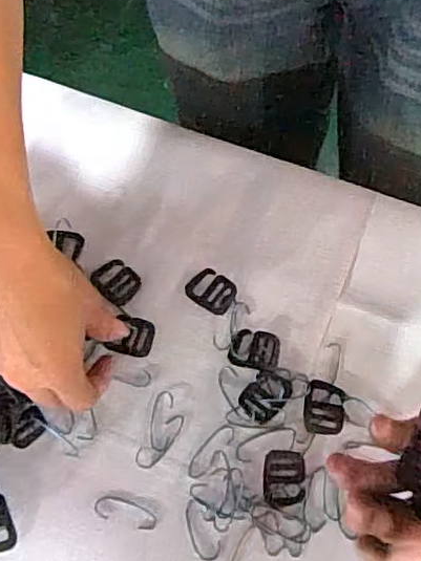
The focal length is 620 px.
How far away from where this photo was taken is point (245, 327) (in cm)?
42.2

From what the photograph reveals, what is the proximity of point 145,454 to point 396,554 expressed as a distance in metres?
0.17

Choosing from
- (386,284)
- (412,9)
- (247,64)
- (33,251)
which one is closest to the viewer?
(33,251)

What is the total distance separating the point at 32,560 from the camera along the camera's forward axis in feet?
1.27

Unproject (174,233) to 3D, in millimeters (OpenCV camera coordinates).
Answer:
(-26, -35, 451)

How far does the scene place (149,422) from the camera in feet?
1.33

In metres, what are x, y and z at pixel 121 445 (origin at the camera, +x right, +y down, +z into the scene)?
(-0.056, 0.104, 0.403)

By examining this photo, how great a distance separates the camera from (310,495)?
38.5 cm

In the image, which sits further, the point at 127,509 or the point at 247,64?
the point at 247,64

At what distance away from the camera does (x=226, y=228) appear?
0.45 meters

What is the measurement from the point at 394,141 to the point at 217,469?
275 mm

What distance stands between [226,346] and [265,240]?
80mm

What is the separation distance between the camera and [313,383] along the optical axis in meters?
0.41

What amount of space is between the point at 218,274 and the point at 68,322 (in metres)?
0.12

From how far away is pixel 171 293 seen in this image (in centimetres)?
43.4

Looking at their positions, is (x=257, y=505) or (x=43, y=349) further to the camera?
(x=257, y=505)

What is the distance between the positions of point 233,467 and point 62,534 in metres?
0.11

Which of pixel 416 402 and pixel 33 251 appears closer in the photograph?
pixel 33 251

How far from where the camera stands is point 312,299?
16.74 inches

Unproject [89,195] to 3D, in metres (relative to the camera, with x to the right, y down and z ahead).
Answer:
(-0.088, -0.063, 0.459)

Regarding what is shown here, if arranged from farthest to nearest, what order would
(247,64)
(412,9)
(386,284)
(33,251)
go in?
1. (247,64)
2. (386,284)
3. (412,9)
4. (33,251)

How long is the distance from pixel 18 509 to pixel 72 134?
0.26 m

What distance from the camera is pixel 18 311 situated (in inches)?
13.07
